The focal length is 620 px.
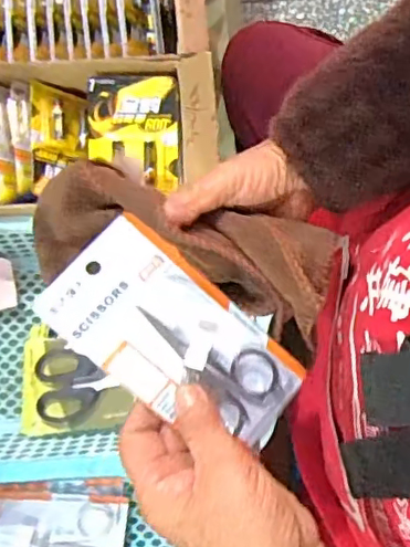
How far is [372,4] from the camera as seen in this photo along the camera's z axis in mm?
1069

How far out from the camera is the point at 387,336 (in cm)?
31.1

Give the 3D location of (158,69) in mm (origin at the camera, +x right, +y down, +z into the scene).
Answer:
(-44, -199, 592)

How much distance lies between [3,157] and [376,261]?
0.387 m

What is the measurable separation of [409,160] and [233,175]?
0.112 m

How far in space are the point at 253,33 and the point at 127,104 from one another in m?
0.153

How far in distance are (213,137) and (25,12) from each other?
9.29 inches

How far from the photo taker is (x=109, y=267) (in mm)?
361

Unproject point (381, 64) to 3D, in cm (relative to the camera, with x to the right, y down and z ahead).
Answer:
(10.7, -12.7, 35.3)

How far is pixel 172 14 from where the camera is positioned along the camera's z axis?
61.9 cm

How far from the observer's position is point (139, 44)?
60.5 cm

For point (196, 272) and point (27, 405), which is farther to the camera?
point (27, 405)

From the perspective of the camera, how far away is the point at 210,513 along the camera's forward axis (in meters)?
0.317

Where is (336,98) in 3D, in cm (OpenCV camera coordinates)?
(8.1, -10.8, 36.5)

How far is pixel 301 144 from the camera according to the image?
1.224ft

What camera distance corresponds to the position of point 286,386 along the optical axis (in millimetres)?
384

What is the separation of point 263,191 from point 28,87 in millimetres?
342

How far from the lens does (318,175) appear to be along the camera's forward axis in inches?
14.86

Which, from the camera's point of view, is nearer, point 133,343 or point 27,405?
point 133,343

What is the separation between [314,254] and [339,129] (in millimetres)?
78
